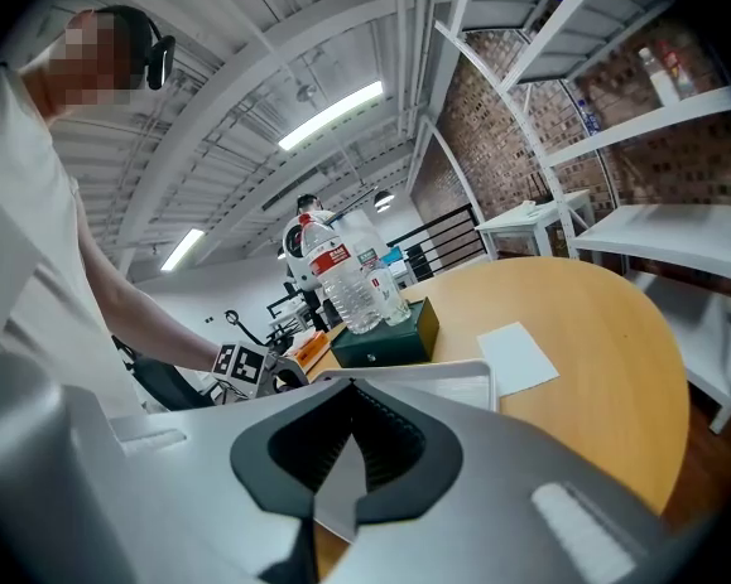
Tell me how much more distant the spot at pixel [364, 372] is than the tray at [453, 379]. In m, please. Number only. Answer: 0.1
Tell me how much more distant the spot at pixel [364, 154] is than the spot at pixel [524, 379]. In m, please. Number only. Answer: 3.0
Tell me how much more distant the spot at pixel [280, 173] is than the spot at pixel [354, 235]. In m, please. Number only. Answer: 2.0
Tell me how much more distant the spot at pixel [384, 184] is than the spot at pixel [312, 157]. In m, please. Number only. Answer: 1.7
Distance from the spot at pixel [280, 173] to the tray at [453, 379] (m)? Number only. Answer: 3.4
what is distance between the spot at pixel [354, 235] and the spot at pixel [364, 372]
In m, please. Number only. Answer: 0.4
